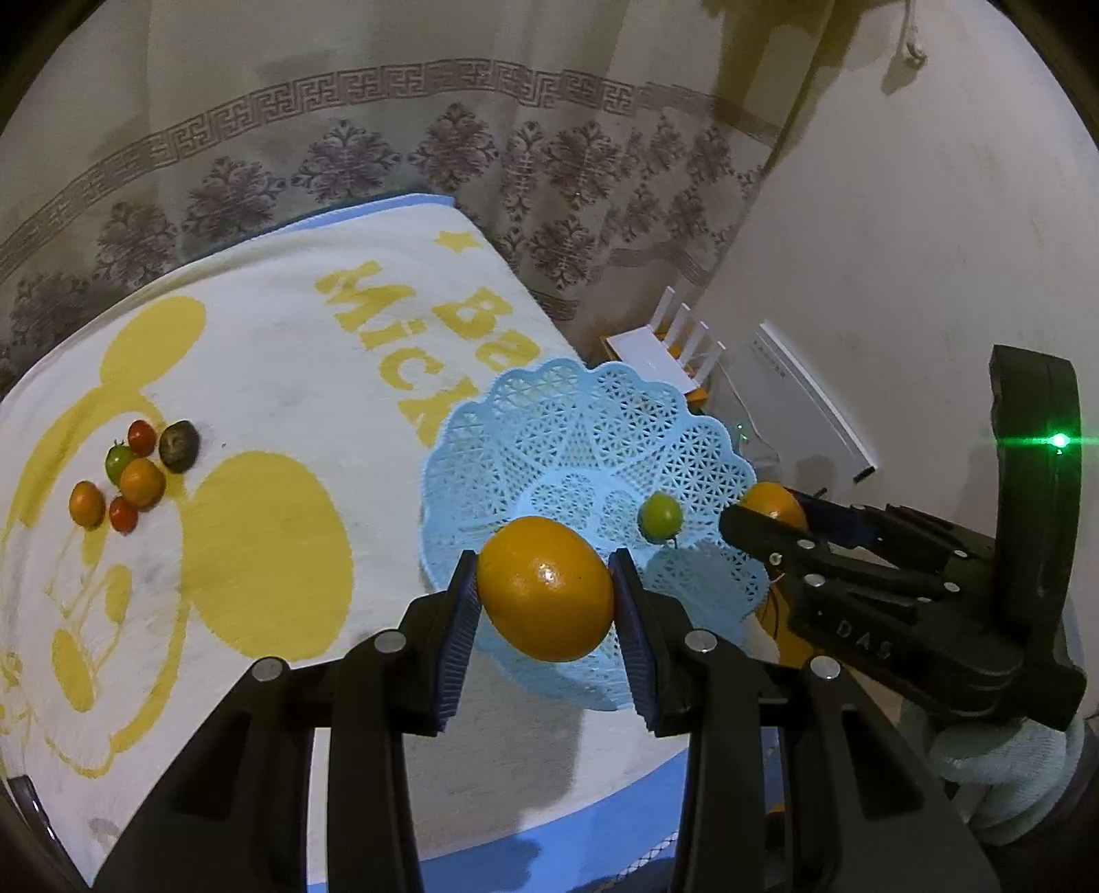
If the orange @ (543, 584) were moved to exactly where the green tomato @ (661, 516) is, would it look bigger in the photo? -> no
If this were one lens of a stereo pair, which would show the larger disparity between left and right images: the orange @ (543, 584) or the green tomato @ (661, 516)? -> the orange
